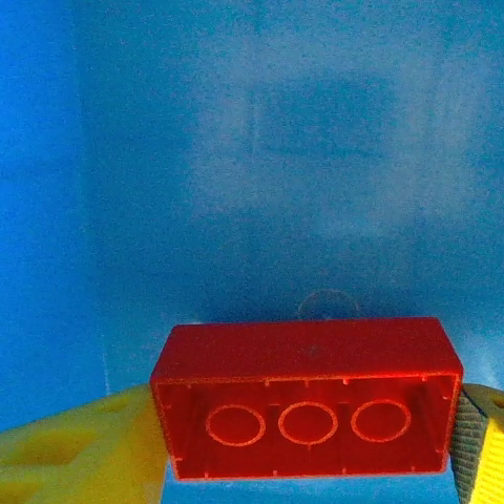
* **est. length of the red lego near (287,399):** 0.062 m
